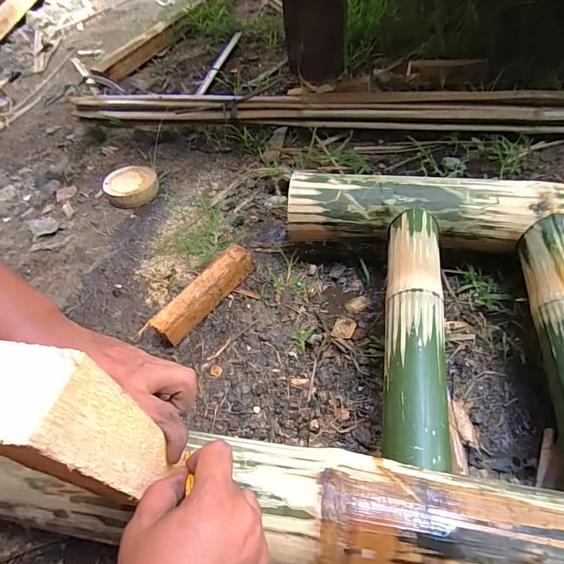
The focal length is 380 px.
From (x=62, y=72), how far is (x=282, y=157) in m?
0.903

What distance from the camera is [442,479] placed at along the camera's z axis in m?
0.306

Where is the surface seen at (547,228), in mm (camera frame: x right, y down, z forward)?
(343, -68, 475)

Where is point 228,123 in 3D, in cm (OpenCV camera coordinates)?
(-11.7, -35.0, 86.6)

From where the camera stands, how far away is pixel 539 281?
44.5 centimetres

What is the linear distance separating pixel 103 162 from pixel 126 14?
0.936m

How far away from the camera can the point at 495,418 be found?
0.444 metres

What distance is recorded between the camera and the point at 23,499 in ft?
1.057

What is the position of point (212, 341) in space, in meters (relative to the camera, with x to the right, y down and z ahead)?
(-0.102, 0.089, 0.562)

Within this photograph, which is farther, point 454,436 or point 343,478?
point 454,436

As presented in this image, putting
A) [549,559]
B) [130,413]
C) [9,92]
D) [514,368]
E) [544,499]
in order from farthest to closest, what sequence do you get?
1. [9,92]
2. [514,368]
3. [544,499]
4. [549,559]
5. [130,413]

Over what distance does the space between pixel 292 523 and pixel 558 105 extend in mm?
898

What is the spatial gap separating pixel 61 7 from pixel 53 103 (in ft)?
2.443

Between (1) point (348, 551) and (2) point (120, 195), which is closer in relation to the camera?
(1) point (348, 551)

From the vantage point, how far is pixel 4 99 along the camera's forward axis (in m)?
1.155

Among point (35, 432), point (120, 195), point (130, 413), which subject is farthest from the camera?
point (120, 195)

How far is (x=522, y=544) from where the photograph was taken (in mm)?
261

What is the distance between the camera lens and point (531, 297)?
446 millimetres

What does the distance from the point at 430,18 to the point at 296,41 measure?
21.13 inches

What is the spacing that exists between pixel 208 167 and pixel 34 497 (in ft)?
2.275

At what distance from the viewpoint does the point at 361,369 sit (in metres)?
0.501

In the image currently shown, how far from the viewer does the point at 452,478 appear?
0.309 metres

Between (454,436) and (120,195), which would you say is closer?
(454,436)
